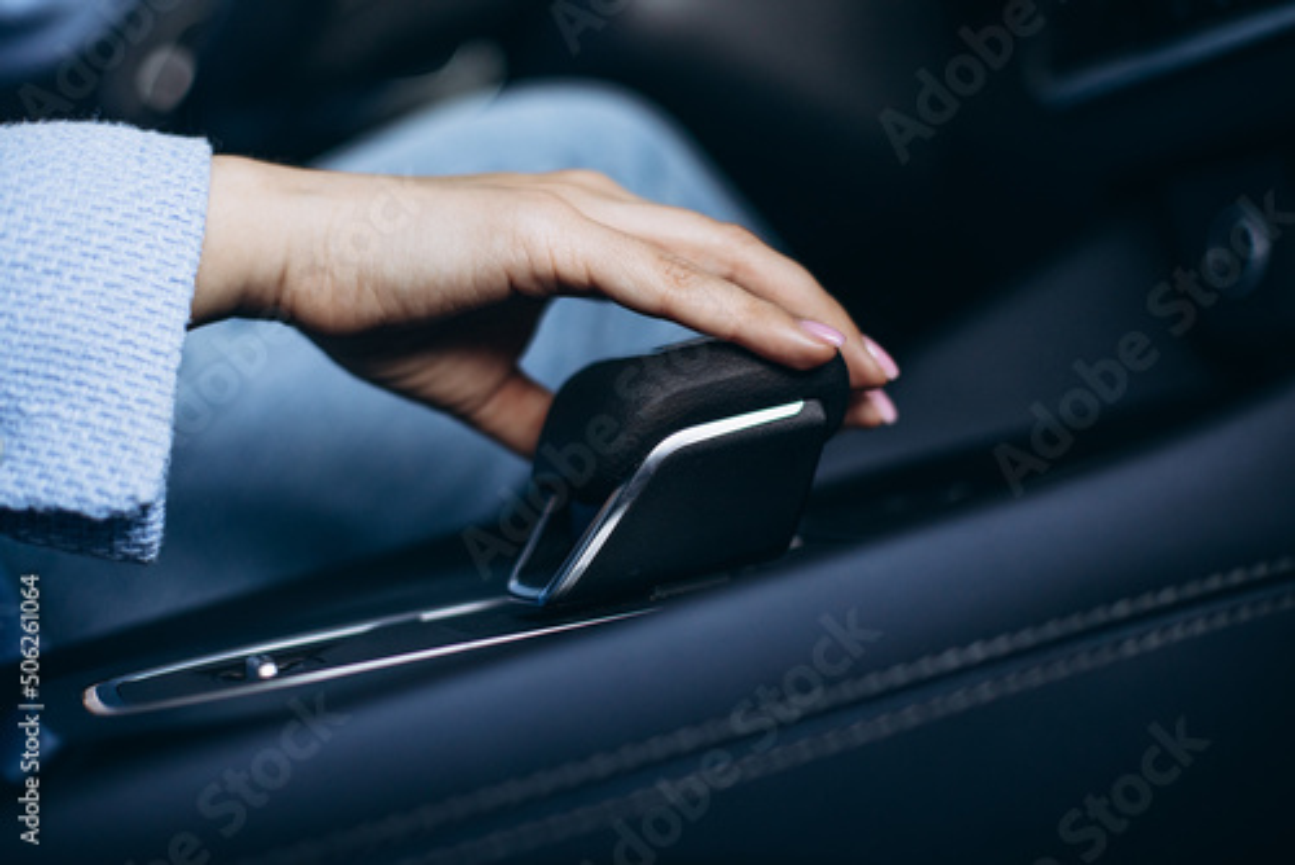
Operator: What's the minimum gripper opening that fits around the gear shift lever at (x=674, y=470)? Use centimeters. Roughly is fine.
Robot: 6 centimeters wide.
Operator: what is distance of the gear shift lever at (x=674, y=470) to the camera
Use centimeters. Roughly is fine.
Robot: Close to 46 centimeters.
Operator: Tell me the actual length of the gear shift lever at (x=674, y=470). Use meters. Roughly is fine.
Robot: I make the gear shift lever at (x=674, y=470) about 0.09 meters.
